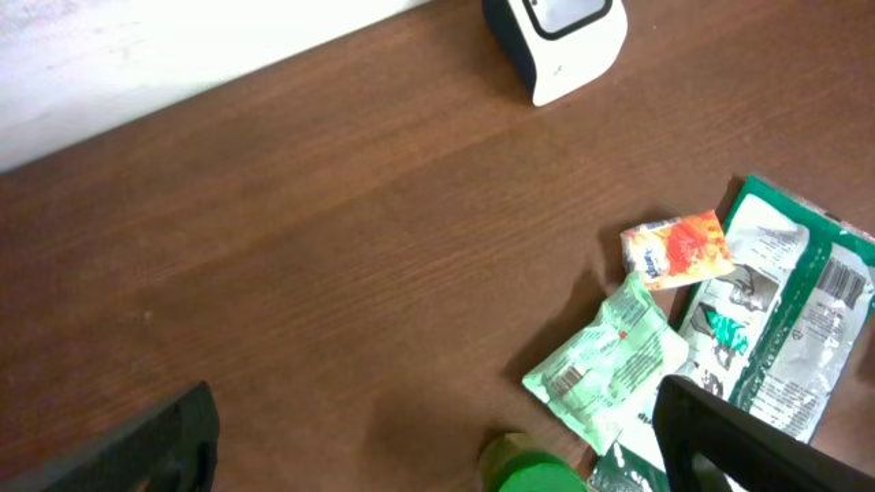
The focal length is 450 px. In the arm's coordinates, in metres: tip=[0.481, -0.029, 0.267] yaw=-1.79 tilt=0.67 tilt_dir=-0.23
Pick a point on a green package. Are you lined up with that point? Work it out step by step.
Green package: at (594, 381)
Spot straight below the gripper: (434, 360)
Offset right in the picture ≈ 0.123 m
Offset up in the picture ≈ -0.015 m
Picture right, in the arm's axes = (cos(yaw), sin(yaw)) = (cos(-1.79), sin(-1.79)) = (-0.217, -0.976)
Picture up, in the arm's axes = (-sin(yaw), cos(yaw)) = (0.976, -0.217)
Move = offset right × picture right + offset up × picture up = 0.123 × (-0.217, -0.976) + (-0.015) × (0.976, -0.217) = (-0.041, -0.117) m
New position = tip + move = (0.481, -0.029) + (-0.041, -0.117) = (0.440, -0.146) m
Length of the move = √((-0.041)² + (-0.117)²) = 0.124 m
Lined up (within 0.02 m)? 0.124 ≥ 0.02, so no
